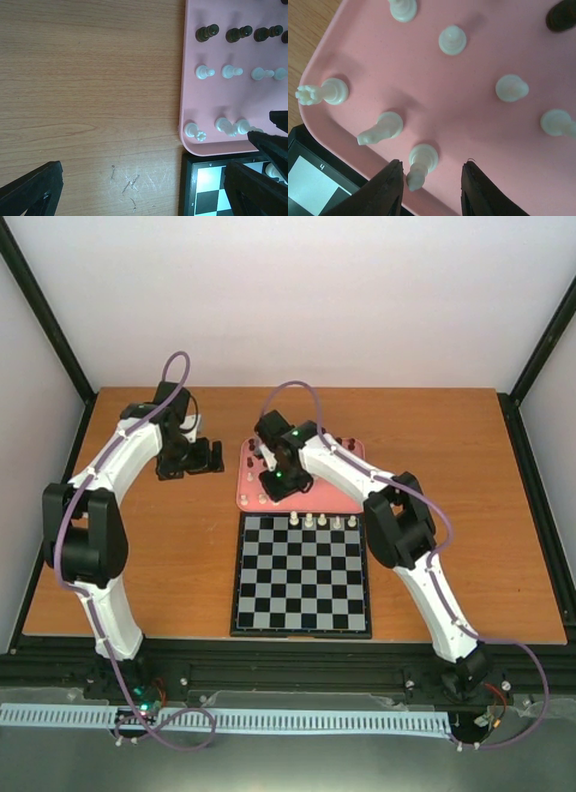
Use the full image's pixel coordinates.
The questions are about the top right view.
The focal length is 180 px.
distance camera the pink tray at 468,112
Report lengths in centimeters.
Its depth is about 11.1 centimeters.
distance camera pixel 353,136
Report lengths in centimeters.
Its depth is about 12.3 centimeters.
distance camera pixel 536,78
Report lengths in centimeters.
Its depth is about 10.3 centimeters.
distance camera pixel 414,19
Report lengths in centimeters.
Its depth is about 10.5 centimeters.
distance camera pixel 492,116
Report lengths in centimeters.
Its depth is about 11.0 centimeters.
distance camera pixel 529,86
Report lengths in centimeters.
Its depth is about 10.4 centimeters.
